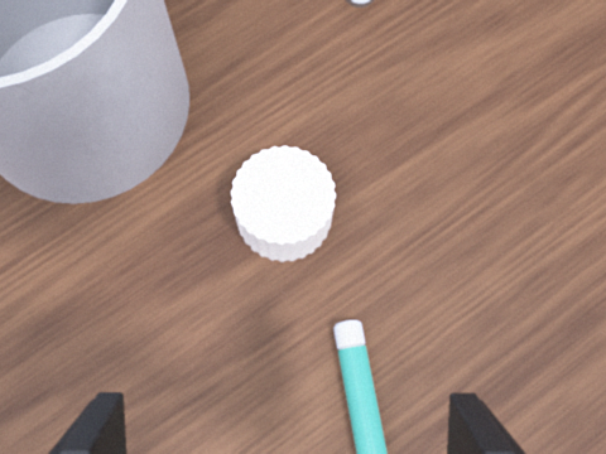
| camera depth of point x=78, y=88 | 191 millimeters |
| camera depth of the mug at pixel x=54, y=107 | 192 millimeters |
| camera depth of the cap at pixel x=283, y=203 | 236 millimeters |
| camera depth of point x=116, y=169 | 244 millimeters |
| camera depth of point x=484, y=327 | 249 millimeters |
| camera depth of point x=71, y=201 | 259 millimeters |
